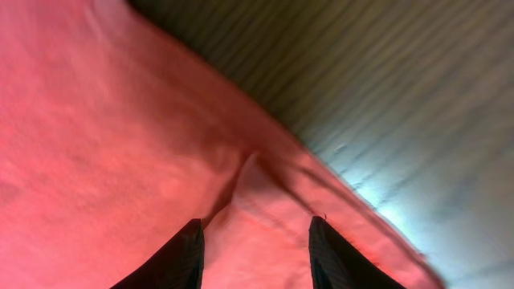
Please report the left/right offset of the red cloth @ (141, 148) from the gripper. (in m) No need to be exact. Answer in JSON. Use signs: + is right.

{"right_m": -0.05}

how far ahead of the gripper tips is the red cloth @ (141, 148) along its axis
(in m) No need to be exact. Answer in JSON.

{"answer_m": 0.04}

